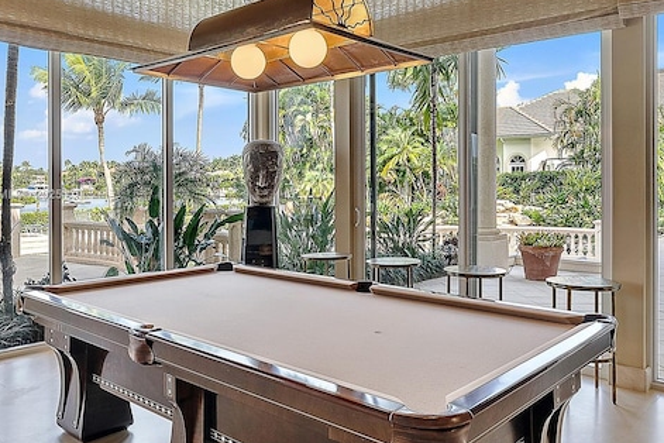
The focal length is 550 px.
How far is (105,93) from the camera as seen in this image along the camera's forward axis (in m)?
5.09

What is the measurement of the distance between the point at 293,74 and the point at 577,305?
113 inches

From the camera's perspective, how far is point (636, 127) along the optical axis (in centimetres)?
366

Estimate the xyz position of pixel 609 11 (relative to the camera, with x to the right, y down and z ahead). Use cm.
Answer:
(184, -139, 358)

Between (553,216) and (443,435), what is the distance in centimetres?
339

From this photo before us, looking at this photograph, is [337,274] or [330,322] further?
[337,274]

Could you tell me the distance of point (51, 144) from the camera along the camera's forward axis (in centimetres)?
470

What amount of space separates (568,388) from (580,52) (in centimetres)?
288

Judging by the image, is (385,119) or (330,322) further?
(385,119)

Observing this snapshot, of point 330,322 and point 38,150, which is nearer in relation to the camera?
point 330,322

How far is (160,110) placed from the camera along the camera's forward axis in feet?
17.8

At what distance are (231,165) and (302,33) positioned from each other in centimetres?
360

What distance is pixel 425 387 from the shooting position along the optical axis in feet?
5.30

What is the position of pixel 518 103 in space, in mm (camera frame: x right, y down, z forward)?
(1513, -959, 4426)

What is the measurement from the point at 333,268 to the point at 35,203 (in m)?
2.76

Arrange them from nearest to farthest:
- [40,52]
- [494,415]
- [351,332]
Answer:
[494,415]
[351,332]
[40,52]

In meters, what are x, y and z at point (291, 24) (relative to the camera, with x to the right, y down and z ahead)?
(-0.18, -0.84, 2.32)

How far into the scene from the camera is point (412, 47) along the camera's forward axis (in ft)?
14.9

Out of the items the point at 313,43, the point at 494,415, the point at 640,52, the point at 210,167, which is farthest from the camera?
the point at 210,167

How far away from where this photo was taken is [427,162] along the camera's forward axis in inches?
194

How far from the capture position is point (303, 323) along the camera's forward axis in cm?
233

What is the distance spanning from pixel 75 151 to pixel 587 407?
4486mm

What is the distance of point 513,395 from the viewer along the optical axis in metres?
1.58
